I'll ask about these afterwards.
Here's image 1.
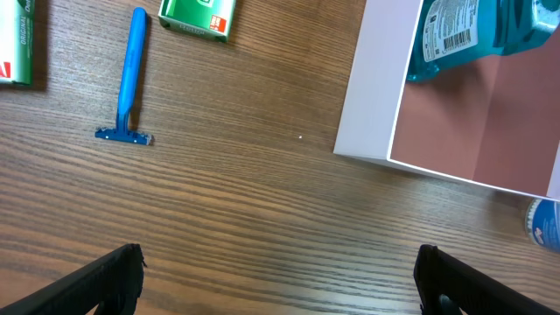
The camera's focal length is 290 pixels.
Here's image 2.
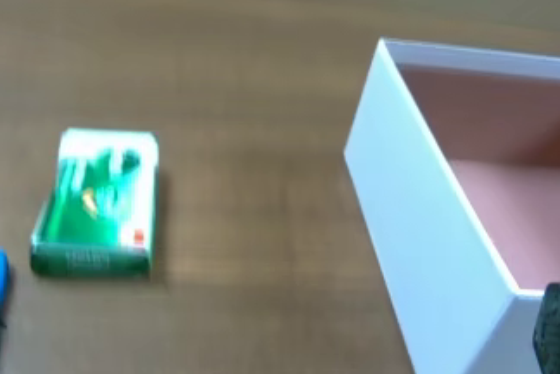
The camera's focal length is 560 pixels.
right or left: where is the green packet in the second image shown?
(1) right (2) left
(2)

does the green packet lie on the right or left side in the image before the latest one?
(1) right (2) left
(2)

